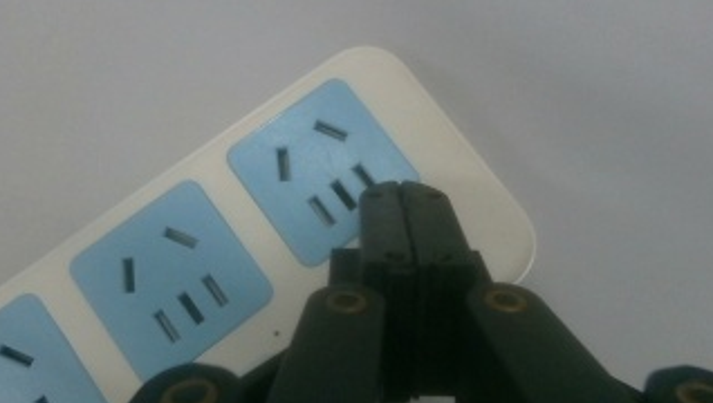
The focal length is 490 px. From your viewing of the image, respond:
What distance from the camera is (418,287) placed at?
3.11 inches

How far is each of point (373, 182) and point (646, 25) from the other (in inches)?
4.50

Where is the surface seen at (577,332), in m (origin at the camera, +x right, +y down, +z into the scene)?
(0.064, 0.038, 0.141)

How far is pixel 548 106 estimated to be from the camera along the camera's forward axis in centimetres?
15.1

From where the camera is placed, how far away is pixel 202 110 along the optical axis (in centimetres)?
14.6

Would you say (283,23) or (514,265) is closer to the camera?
(514,265)

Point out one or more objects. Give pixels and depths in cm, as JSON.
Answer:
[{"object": "power strip", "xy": [207, 258], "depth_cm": 10.9}]

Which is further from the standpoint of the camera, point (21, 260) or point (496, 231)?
point (21, 260)

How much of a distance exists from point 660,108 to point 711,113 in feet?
0.056

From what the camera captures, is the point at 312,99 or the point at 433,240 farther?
the point at 312,99

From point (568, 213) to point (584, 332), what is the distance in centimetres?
3.5

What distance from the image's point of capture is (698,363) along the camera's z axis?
141 millimetres

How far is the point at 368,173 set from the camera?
114 mm

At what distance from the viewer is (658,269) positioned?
0.145 meters

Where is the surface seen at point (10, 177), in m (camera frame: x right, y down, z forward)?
(-0.100, -0.007, 0.140)

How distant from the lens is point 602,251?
14.5 centimetres

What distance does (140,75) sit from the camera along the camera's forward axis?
0.146 m

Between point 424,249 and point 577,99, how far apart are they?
101 mm
